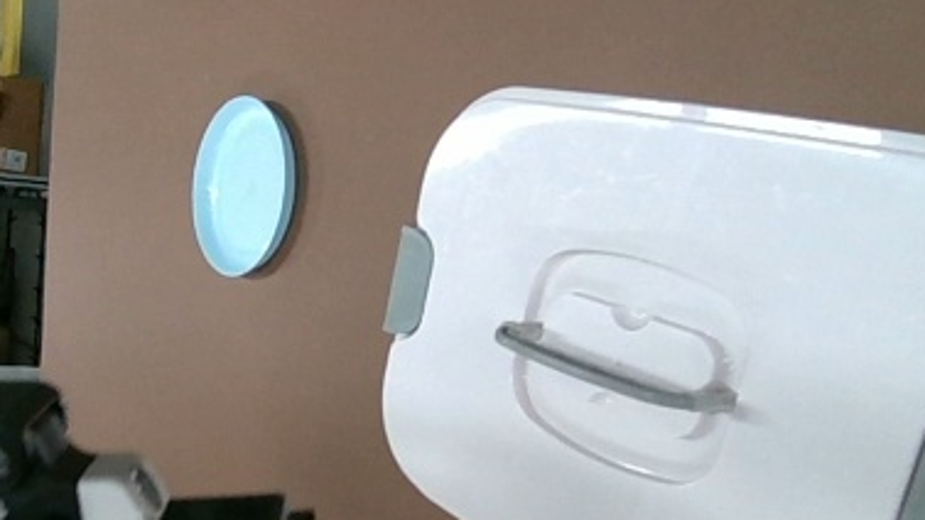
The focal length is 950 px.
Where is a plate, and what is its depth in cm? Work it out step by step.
Location: (244, 175)
Edges: (245, 96), (245, 273)
Size in the image = 273 - 96 = 177 px
Physical size ≈ 18.5 cm
Depth = focal length × physical size / size in the image = 950 × 18.5 / 177 = 99.3 cm
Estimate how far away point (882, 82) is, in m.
0.504
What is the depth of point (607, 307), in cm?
46.0
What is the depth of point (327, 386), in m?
0.904
